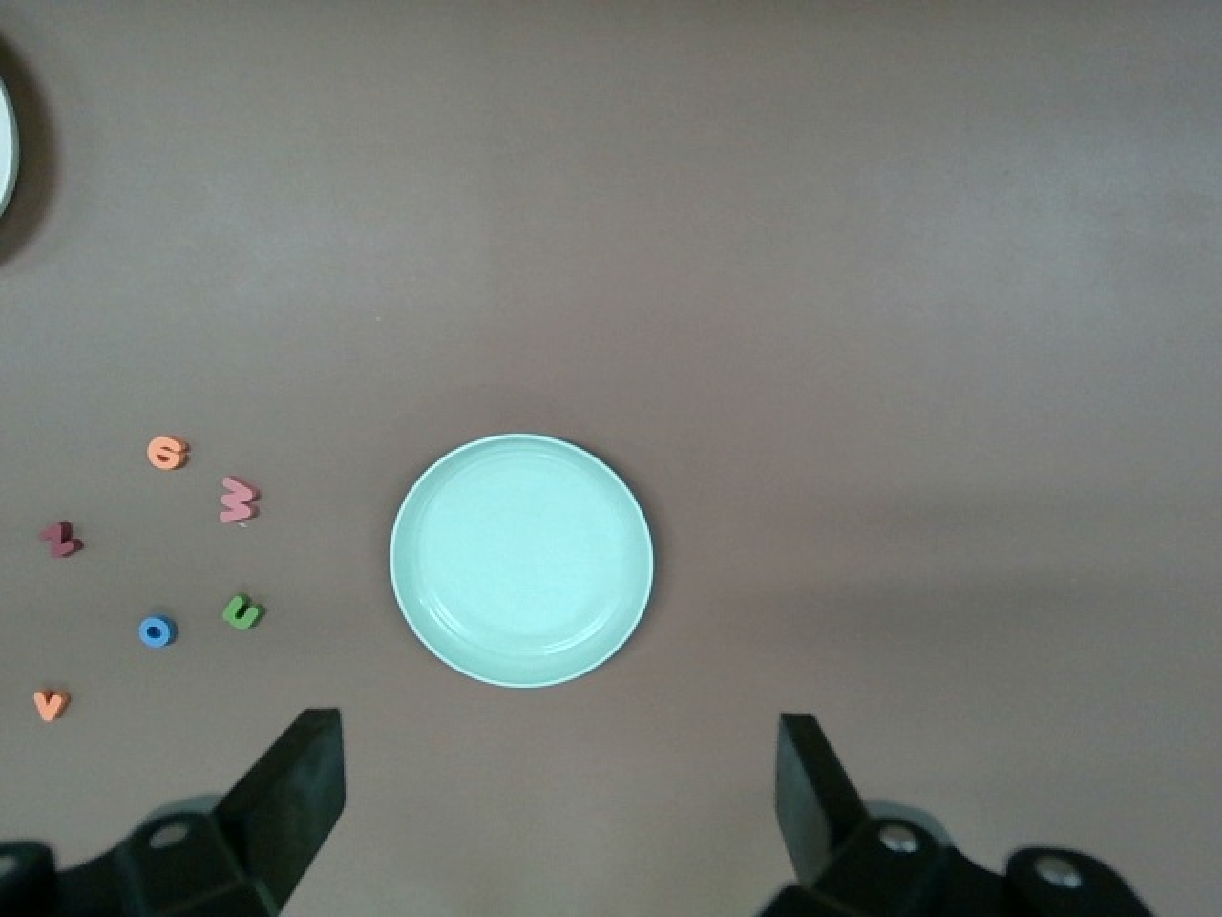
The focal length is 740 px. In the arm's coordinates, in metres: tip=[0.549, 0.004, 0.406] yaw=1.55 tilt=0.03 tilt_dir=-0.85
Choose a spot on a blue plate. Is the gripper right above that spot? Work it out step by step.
Blue plate: pixel (520, 535)
Spot straight below the gripper: (608, 471)
Error right in the image ≈ -0.070 m
Error up in the image ≈ -0.053 m
Image right, in the arm's axes = (cos(yaw), sin(yaw)) = (cos(1.55), sin(1.55)) = (0.021, 1.000)
Image up, in the arm's axes = (-sin(yaw), cos(yaw)) = (-1.000, 0.021)
Move = error right × image right + error up × image up = -0.070 × (0.021, 1.000) + (-0.053) × (-1.000, 0.021) = (0.052, -0.071) m
New position = tip + move = (0.549, 0.004) + (0.052, -0.071) = (0.601, -0.067) m
Length of the move = √(0.052² + (-0.071)²) = 0.088 m
Lined up (within 0.02 m)? 0.088 ≥ 0.02, so no
